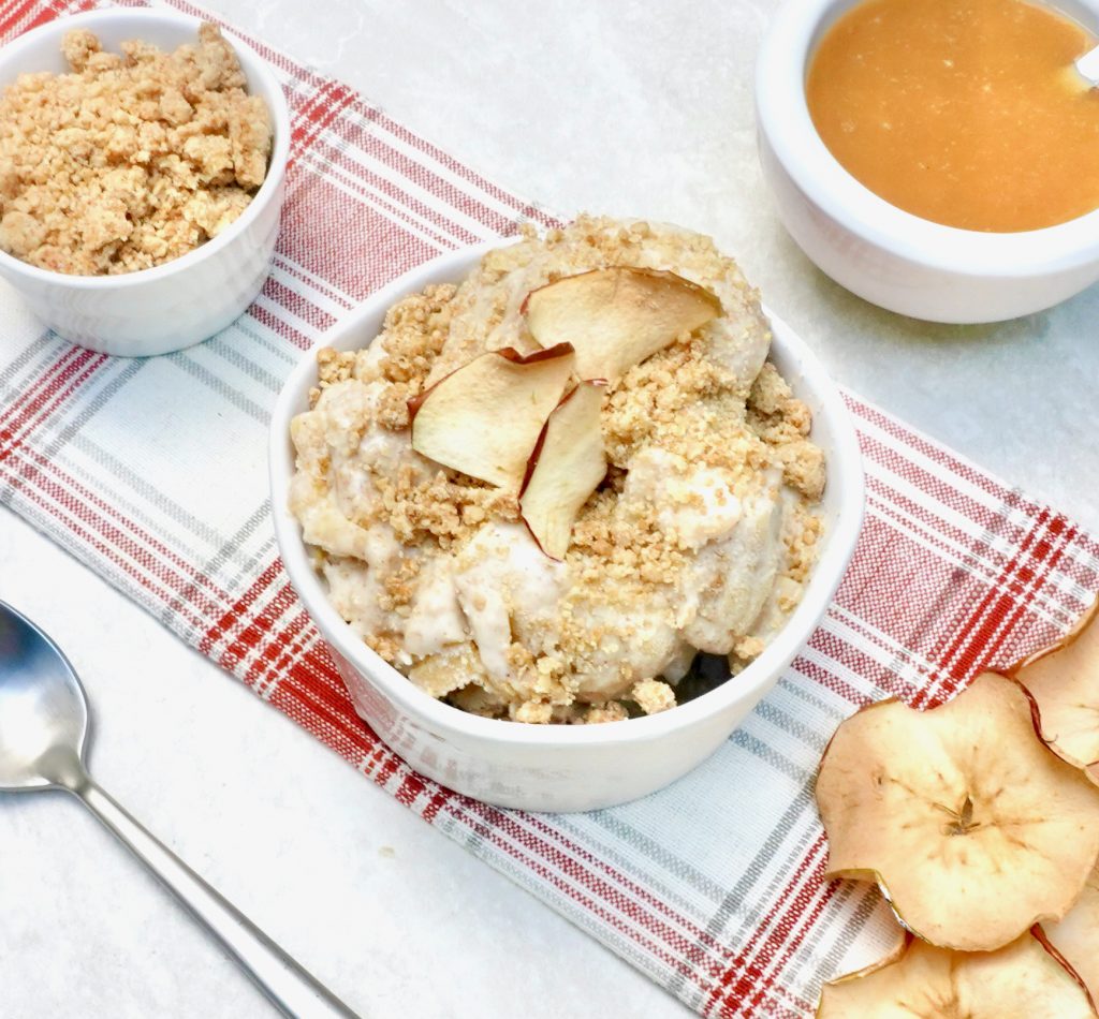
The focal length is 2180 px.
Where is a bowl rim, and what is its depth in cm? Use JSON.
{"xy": [562, 736], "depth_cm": 40.9}
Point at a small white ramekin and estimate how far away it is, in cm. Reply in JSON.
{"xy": [560, 749], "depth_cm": 41.2}
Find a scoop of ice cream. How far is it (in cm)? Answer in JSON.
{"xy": [630, 538], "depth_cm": 41.3}
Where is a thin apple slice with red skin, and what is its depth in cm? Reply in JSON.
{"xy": [616, 316], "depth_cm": 42.1}
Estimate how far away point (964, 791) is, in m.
0.47
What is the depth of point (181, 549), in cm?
50.4
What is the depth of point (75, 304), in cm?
49.7
